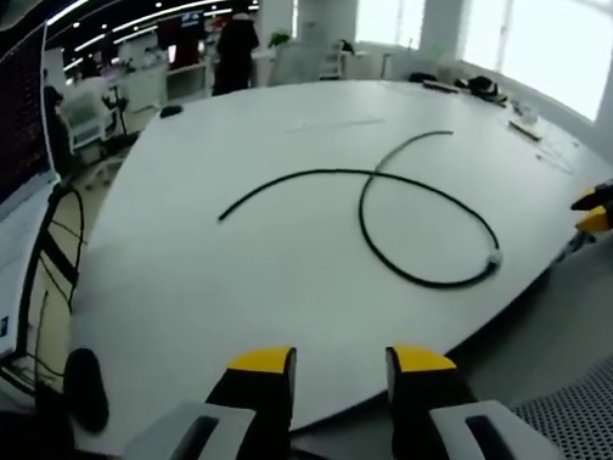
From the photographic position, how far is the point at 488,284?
258 millimetres

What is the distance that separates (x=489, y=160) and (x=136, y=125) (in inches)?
167.46

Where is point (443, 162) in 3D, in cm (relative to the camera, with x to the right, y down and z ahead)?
(29.0, -14.8, 48.3)

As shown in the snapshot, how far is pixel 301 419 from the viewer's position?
17.5cm

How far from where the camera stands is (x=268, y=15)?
363.9cm

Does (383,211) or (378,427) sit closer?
(378,427)

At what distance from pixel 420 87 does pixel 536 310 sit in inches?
51.07

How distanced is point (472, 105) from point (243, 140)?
3.524 ft

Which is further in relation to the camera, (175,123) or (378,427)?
(175,123)

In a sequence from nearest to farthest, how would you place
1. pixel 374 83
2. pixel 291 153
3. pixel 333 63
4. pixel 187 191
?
1. pixel 187 191
2. pixel 291 153
3. pixel 374 83
4. pixel 333 63

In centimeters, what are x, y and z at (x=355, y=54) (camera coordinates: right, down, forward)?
(54.5, -221.7, 264.9)

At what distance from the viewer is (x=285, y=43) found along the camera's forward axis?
1364 mm

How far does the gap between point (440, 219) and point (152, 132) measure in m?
0.879

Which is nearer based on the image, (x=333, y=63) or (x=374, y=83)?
(x=374, y=83)

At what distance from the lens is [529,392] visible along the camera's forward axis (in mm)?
145

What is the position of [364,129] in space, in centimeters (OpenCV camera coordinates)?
(14.1, -25.5, 60.5)

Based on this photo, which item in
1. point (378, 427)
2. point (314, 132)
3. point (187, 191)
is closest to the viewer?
point (378, 427)

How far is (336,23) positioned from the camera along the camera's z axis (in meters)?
3.438

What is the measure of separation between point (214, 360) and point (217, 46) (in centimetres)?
282.0

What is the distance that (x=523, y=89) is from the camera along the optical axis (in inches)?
54.97

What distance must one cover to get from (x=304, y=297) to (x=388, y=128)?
0.530 meters

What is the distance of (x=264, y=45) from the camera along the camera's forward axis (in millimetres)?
4067

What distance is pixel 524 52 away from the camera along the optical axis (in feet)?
3.945
